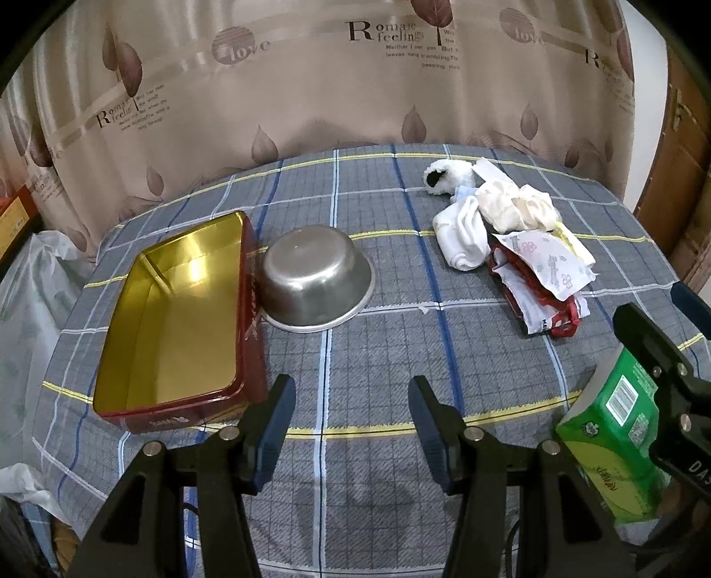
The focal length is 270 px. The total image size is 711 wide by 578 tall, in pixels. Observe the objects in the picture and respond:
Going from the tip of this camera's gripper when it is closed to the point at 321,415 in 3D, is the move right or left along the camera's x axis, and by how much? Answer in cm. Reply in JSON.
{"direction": "left", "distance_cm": 2.2}

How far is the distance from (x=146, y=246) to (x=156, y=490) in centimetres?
49.1

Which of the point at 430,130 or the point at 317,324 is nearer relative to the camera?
the point at 317,324

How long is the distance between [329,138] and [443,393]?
0.464 m

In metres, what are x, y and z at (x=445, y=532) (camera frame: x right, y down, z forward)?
(0.063, 0.152, 0.128)

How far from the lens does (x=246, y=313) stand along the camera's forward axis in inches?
8.48

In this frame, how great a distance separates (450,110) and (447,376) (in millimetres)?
471

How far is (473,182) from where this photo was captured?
33.0cm

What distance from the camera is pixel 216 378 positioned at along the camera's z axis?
22.5 centimetres

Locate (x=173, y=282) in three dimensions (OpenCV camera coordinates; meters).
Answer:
(-0.238, -0.033, 0.311)

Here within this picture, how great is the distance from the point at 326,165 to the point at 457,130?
0.269 m

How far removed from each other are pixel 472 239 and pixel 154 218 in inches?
23.12

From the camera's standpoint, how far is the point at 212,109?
0.352 meters

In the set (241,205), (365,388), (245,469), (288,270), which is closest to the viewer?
(245,469)

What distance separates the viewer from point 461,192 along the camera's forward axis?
31.4 cm

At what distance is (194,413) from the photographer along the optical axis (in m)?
0.172

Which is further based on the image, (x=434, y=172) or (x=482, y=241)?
(x=434, y=172)

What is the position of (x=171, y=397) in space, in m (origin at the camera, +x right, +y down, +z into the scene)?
(-0.175, 0.088, 0.214)

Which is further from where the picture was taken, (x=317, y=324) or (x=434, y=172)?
(x=434, y=172)

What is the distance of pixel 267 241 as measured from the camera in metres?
0.336

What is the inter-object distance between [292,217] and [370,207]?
10.9 centimetres

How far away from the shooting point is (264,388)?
20.8 cm

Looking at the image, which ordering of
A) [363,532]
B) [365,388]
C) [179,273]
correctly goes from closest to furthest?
[363,532] → [365,388] → [179,273]

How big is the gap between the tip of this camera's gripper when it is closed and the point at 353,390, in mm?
80

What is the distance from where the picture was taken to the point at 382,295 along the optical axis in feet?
0.855

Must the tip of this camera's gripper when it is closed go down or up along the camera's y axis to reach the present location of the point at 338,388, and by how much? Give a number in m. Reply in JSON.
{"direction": "down", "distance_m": 0.029}

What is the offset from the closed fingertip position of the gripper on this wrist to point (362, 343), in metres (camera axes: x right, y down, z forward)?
(0.010, -0.004, 0.100)
